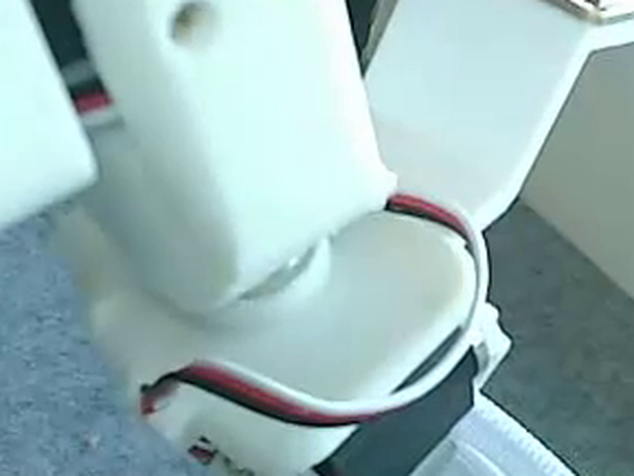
The range from the camera to the surface at (551, 156) is 61.2cm.
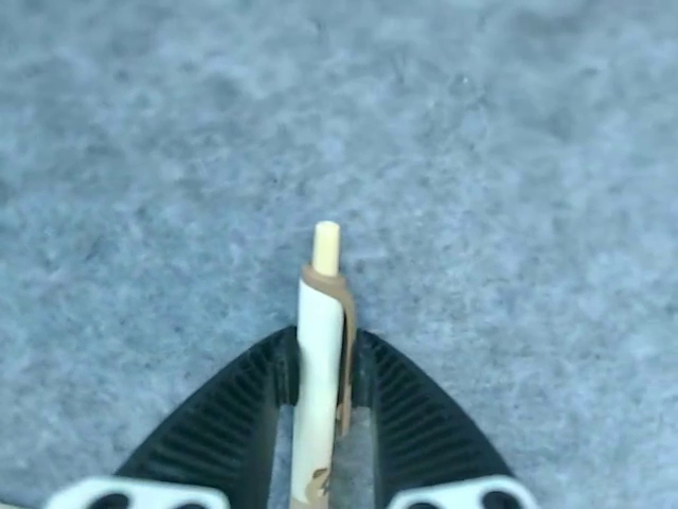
The range from the camera to the surface at (178, 345) is 12.1cm.
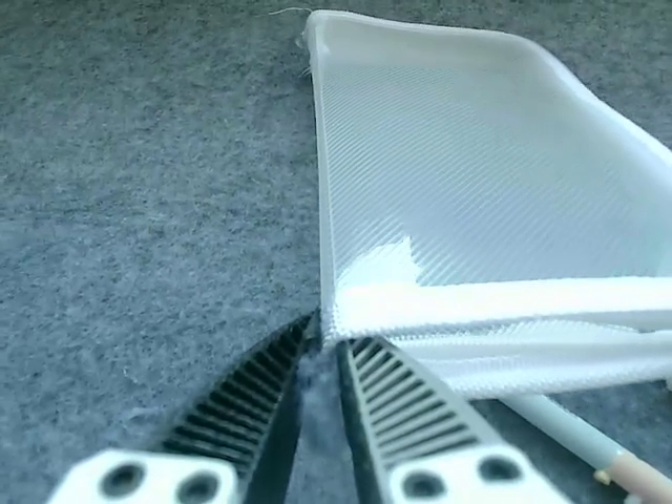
The range from the camera to the surface at (215, 294) is 20.9cm.
